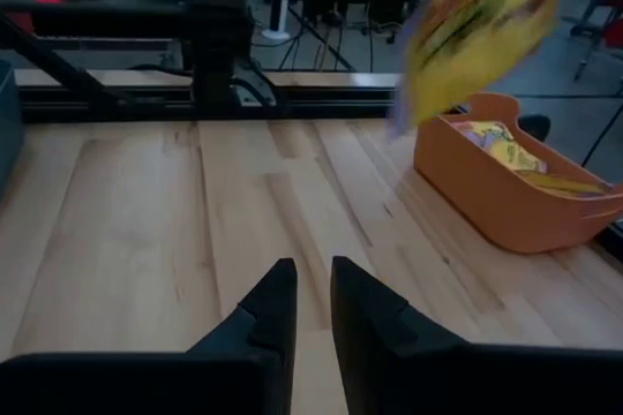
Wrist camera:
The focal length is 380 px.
**Question:** What's the left-right, up-down, front-back correction to get the jaws on the yellow packet at (471, 36)?
**Answer:** Right 68 mm, up 68 mm and forward 62 mm.

**Question:** how far left or right do the fingers have to go to be in line with the orange bin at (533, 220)
**Answer:** Right 218 mm.

**Question:** Would the hand remain short of the orange bin following a 140 mm forward move along its axis? Return a boolean.
**Answer:** True

